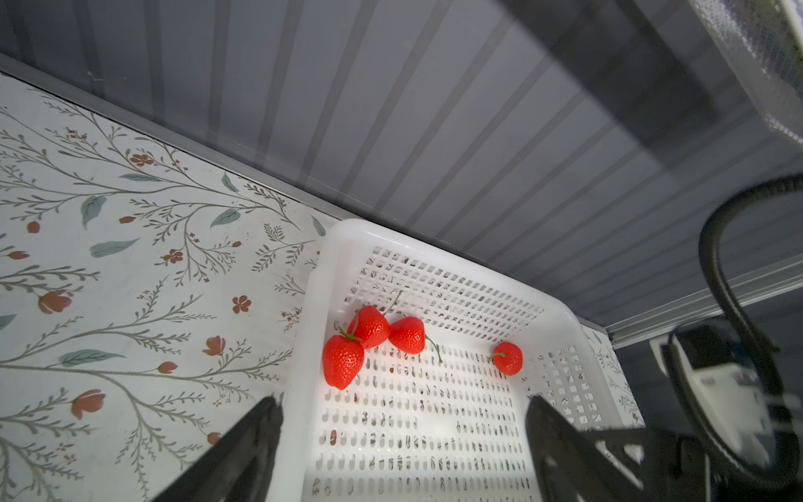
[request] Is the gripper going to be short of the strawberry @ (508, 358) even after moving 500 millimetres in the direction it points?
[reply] no
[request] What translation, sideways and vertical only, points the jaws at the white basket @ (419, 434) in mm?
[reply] 19 to the right, 199 down
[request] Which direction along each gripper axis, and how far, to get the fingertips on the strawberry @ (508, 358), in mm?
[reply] 145 to the right, 203 down, 214 forward
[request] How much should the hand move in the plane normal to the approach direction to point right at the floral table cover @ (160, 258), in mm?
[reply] 212 to the left, 30 down
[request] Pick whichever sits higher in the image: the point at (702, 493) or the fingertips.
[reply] the fingertips
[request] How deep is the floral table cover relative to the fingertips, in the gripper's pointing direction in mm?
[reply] 156
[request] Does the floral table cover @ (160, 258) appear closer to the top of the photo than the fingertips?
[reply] yes
